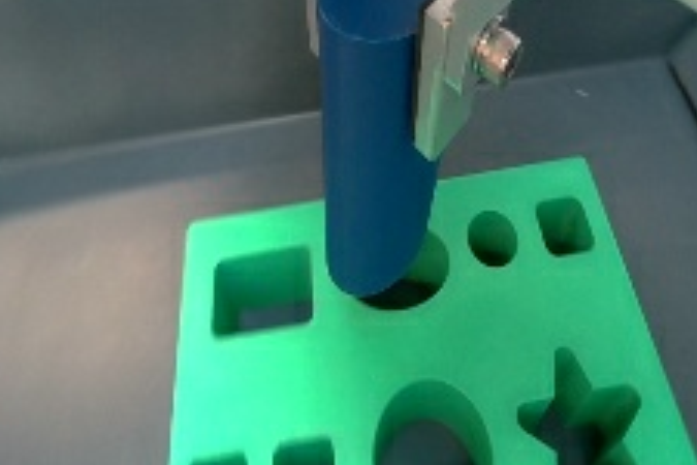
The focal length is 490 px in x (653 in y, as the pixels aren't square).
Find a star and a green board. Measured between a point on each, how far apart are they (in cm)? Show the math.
Star: pixel (583, 426), depth ≈ 25.4 cm
Green board: pixel (528, 339), depth ≈ 23.3 cm
Offset across the image ≈ 5.5 cm
Depth offset = 25.4 - 23.3 = 2.1 cm
Total distance = √(offset across the image² + depth offset²) = √(5.5² + 2.1²) = 5.9 cm
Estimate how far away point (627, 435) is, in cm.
21.1
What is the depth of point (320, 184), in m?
0.341
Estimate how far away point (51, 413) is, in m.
0.278
